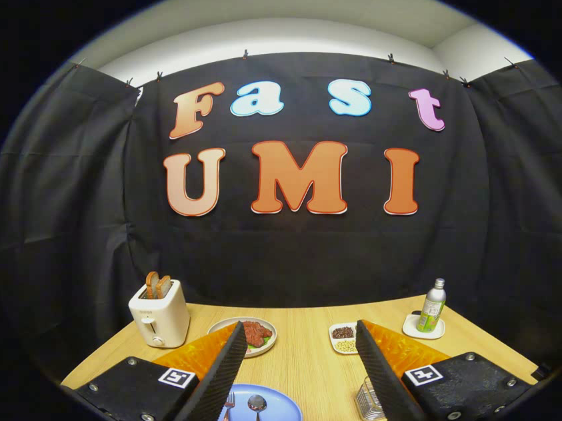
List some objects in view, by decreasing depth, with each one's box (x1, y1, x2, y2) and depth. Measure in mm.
orange letter: [384, 148, 419, 215], 772 mm
orange letter: [163, 148, 225, 216], 748 mm
orange letter: [251, 141, 347, 214], 748 mm
orange letter: [169, 82, 225, 140], 701 mm
red meat: [242, 321, 272, 348], 526 mm
white coaster: [403, 314, 445, 339], 524 mm
clear green bottle: [416, 278, 446, 332], 475 mm
white toaster: [129, 280, 190, 348], 416 mm

